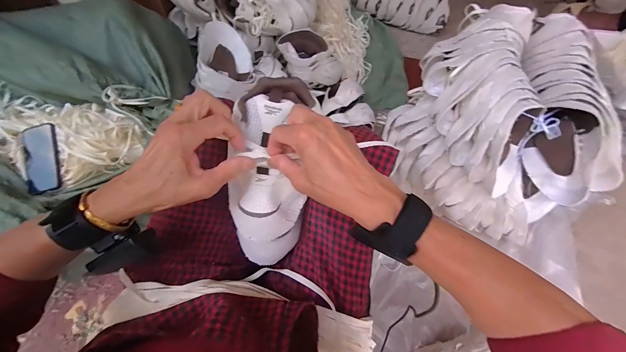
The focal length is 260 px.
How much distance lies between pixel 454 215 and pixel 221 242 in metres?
0.556

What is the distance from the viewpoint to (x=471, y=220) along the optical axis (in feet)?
2.094

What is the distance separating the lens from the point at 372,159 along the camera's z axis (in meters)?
0.353

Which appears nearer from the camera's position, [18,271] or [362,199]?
[362,199]

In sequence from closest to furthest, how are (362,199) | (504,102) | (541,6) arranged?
(362,199) < (504,102) < (541,6)

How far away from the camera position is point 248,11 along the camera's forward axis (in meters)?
0.754

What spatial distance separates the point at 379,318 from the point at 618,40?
1.210 meters

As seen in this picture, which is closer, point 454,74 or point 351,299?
point 351,299

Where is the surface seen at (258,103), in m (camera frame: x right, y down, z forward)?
(-0.068, -0.090, 0.328)

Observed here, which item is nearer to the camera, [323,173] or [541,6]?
[323,173]

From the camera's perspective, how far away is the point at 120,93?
59.9 centimetres

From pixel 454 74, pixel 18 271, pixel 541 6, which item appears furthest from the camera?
pixel 541 6

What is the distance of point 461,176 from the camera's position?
0.616 meters

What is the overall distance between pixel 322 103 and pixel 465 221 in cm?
52.8

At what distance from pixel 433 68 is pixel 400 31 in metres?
0.629

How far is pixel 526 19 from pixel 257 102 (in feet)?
2.098

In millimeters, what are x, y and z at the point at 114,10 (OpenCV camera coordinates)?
(-516, -432, 690)

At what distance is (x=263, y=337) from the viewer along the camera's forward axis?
0.247 metres

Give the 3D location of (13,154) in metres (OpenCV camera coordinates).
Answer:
(-0.666, -0.049, 0.590)

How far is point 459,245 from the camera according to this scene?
214 millimetres

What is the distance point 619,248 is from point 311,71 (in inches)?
39.41

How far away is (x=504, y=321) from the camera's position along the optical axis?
0.193m

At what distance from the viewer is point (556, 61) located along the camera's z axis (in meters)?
0.599
